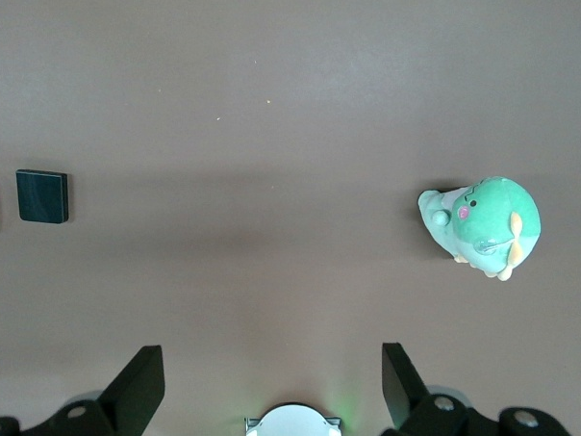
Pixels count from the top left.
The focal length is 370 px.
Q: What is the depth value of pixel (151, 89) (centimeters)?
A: Somewhere near 57.4 centimeters.
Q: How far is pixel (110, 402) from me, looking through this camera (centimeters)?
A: Roughly 11.6 centimeters.
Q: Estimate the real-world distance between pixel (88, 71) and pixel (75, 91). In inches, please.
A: Around 1.5 inches, point to point.
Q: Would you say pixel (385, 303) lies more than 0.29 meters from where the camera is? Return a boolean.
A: true
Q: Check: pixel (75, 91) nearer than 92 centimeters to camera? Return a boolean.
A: true
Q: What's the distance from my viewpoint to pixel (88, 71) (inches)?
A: 22.4 inches from the camera.
